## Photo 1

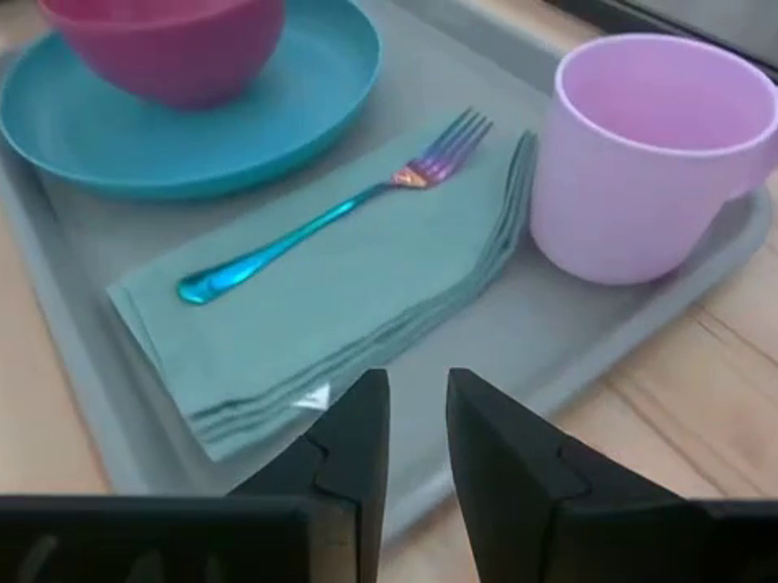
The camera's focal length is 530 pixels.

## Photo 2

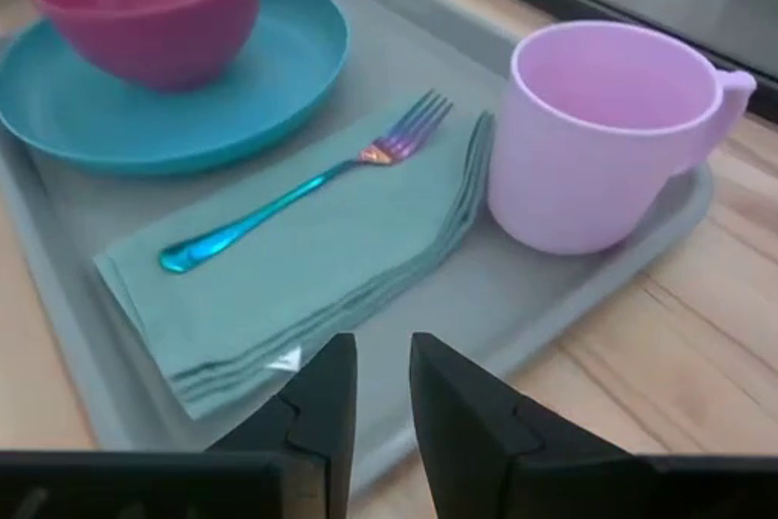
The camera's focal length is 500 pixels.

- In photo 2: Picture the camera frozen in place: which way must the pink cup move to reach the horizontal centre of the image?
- Left
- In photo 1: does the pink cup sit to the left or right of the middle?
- Right
